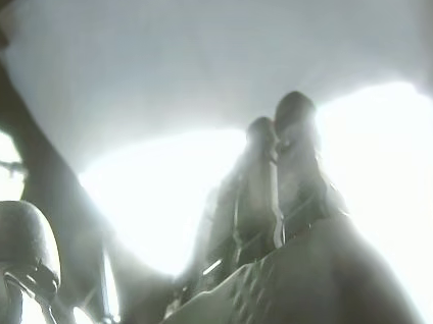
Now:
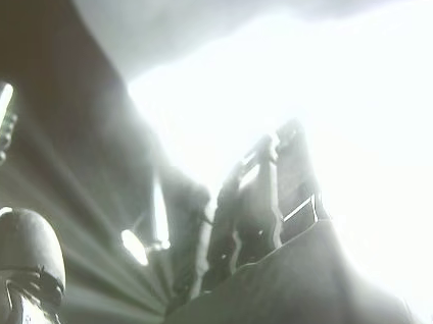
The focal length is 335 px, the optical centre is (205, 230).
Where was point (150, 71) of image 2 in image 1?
[97, 166]
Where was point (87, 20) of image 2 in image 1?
[40, 126]
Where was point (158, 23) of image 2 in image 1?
[102, 131]
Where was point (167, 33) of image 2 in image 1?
[110, 137]
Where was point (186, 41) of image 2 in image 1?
[126, 144]
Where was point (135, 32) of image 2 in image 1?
[82, 136]
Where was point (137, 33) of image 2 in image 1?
[84, 137]
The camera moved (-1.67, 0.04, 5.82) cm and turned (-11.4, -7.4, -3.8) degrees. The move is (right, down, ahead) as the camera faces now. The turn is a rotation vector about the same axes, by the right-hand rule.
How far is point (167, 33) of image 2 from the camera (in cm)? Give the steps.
In image 1: (110, 137)
Lens distortion: small
Corrected for the turn = (110, 137) rotated by (11.4, 7.4, 3.8) degrees = (159, 59)
Shift in y = 59 − 33 = 26 px
Pixels from centre = 59 − 230 = -171 px
Depth = (focal length × move down − pixels from centre × move ahead) ÷ shift = (335 × 0.04 − (-171) × 5.82) ÷ 26 = (13.4 − (-995.22)) ÷ 26 = 1008.62 ÷ 26 = 38.8 cm
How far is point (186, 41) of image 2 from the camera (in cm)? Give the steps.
In image 1: (126, 144)
Lens distortion: small
Corrected for the turn = (126, 144) rotated by (11.4, 7.4, 3.8) degrees = (175, 67)
Shift in y = 67 − 41 = 26 px
Pixels from centre = 67 − 230 = -163 px
Depth = (focal length × move down − pixels from centre × move ahead) ÷ shift = (335 × 0.04 − (-163) × 5.82) ÷ 26 = (13.4 − (-948.66)) ÷ 26 = 962.06 ÷ 26 = 37.0 cm
